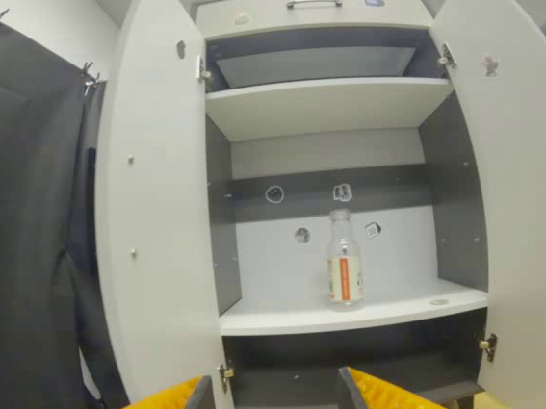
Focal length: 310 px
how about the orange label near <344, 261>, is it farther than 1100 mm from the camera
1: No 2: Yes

1

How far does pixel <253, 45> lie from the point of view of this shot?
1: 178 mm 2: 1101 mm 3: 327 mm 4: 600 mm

4

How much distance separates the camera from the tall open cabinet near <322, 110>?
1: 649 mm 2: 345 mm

1

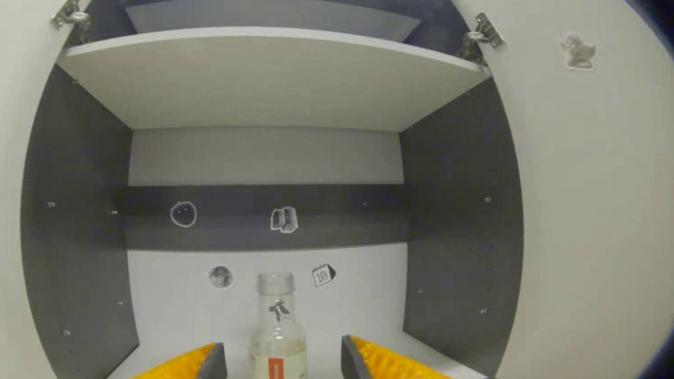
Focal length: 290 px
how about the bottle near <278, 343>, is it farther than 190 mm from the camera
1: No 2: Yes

2

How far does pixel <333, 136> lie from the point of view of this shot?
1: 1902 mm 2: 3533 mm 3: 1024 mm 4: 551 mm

4

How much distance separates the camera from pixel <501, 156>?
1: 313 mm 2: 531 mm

1

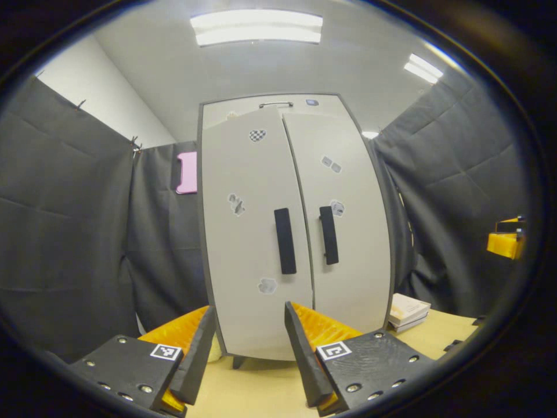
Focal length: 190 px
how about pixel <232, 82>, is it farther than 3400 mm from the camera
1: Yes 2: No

2

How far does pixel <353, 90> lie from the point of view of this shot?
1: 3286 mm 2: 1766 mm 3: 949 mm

2

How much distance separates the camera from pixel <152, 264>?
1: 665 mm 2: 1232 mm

1

